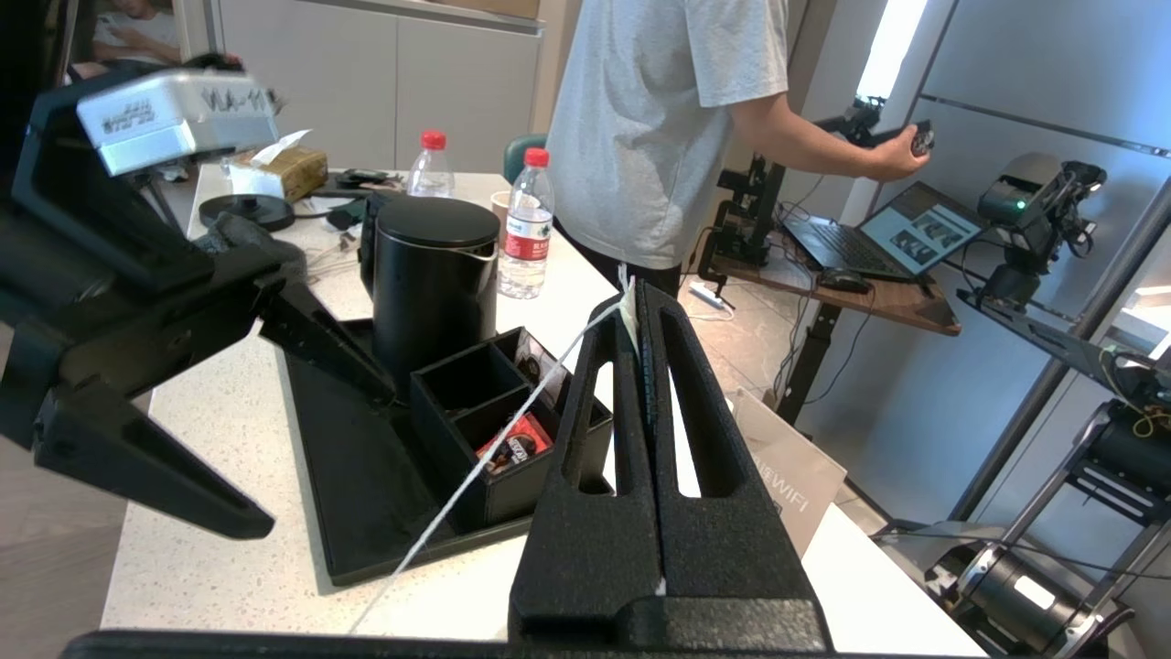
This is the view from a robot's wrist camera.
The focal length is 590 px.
Could you tell me how long the kettle is in the real world? In centimeters, please. Format: JSON
Answer: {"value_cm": 17.3}
Looking at the kettle, how wide is it? In centimeters, please. Format: JSON
Answer: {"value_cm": 12.1}
distance from the black tray to the kettle? In centimeters, please. Format: JSON
Answer: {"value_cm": 19.7}
